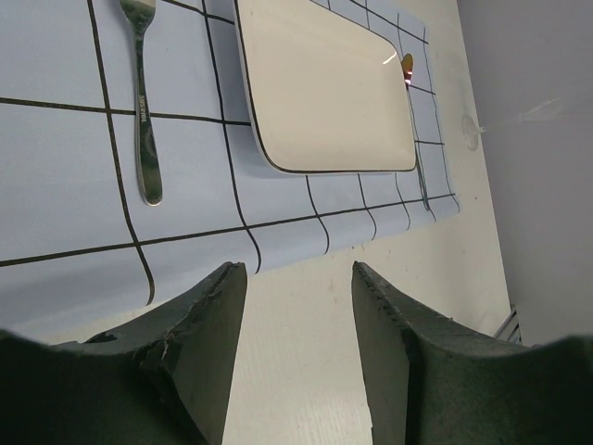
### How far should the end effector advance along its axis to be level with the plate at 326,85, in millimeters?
Depth-wise, along the approach, the plate at 326,85 lies in front of the fingers by 248 millimeters.

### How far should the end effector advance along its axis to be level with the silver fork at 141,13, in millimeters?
Depth-wise, along the approach, the silver fork at 141,13 lies in front of the fingers by 163 millimeters.

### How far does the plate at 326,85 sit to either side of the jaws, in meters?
The left-right offset of the plate at 326,85 with respect to the end effector is 0.025 meters to the right.

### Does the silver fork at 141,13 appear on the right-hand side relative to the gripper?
nope

